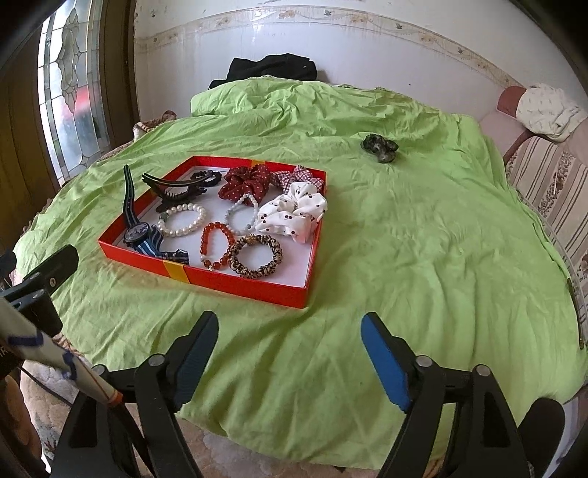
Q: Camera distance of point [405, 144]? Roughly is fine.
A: 22 inches
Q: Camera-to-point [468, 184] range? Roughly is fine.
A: 18 inches
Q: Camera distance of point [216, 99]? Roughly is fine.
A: 25 inches
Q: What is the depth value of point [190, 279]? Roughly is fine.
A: 8 inches
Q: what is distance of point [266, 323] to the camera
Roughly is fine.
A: 7 inches
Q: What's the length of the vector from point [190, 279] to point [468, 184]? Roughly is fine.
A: 27 inches
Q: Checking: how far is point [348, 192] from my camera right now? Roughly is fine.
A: 15 inches
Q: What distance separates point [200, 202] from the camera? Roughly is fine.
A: 12 inches
